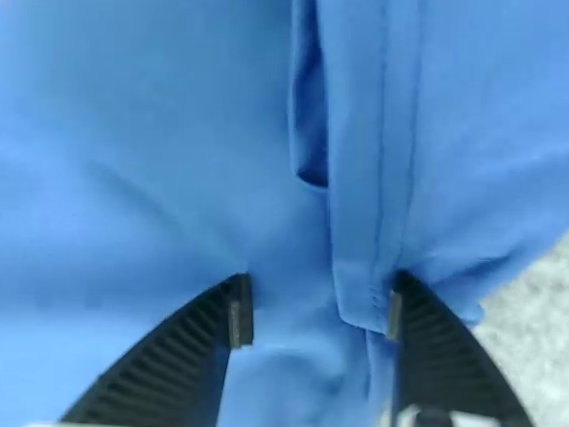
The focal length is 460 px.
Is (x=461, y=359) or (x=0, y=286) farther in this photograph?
(x=0, y=286)

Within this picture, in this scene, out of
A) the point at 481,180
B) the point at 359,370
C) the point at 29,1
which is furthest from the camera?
the point at 359,370

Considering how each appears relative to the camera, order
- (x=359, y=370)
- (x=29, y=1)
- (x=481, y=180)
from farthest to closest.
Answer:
1. (x=359, y=370)
2. (x=481, y=180)
3. (x=29, y=1)

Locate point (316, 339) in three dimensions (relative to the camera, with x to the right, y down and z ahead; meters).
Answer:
(0.009, 0.037, 0.134)

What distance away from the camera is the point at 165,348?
0.326ft

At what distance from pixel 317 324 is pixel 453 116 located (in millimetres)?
66

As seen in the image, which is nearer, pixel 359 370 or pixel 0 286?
pixel 0 286

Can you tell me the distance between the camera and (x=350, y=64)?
9.8 cm

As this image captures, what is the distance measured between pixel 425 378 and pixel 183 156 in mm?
71

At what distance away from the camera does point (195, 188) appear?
0.112 m

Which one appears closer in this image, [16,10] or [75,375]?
[16,10]

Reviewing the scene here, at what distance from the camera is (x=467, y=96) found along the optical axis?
0.107 meters

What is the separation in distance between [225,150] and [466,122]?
0.057 meters

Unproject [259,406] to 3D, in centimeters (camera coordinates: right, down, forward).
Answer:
(-0.8, 5.9, 14.2)

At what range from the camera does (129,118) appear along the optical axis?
10.3cm

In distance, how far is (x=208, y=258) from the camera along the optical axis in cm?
12.1

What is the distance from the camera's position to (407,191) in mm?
114

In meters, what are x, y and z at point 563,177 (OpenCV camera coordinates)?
(0.069, -0.009, 0.115)

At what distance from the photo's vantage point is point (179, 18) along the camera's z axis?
0.095m

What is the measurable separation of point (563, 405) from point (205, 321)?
137 millimetres

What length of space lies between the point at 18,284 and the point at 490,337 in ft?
0.457

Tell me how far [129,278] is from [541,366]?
0.445 feet

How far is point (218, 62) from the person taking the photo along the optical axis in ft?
0.329
